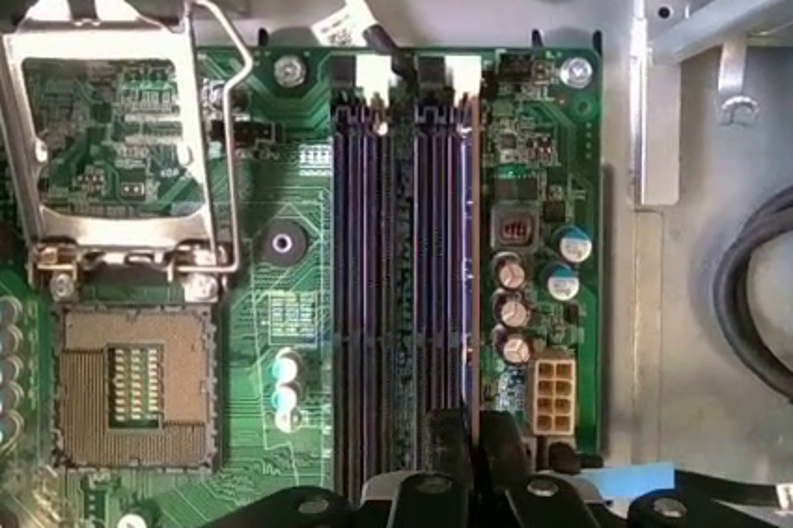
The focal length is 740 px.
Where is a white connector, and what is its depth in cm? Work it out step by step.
Position in the image: (553, 396)
Edge pixels: (552, 351), (552, 437)
Apparent span = 437 − 351 = 86 px
True span ≈ 2.1 cm
Depth = focal length × true span / apparent span = 740 × 2.1 / 86 = 18.1 cm
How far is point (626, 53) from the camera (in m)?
0.196
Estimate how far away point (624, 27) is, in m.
0.197
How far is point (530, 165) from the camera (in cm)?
18.8
